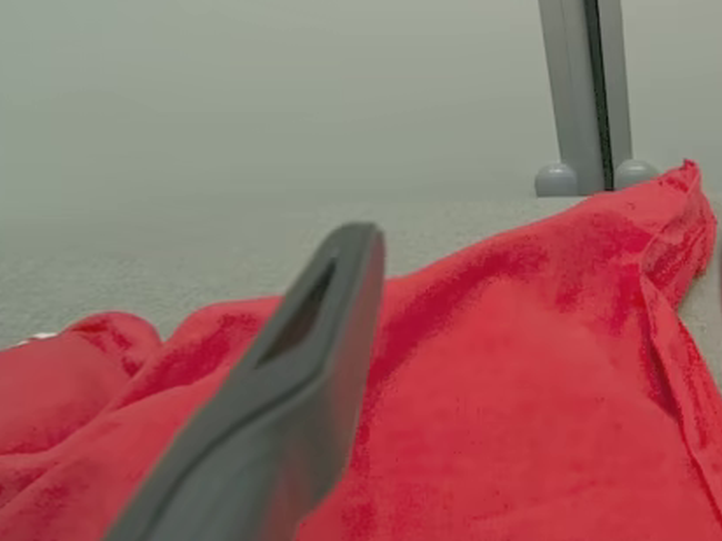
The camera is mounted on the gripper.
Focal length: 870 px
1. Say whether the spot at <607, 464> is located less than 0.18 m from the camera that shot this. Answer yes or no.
no
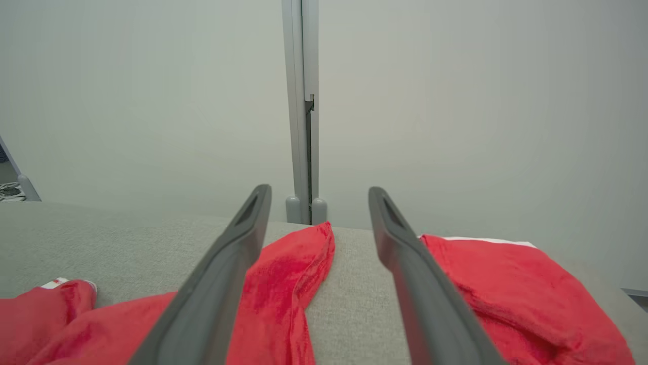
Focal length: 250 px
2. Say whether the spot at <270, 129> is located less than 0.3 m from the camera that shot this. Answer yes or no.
no
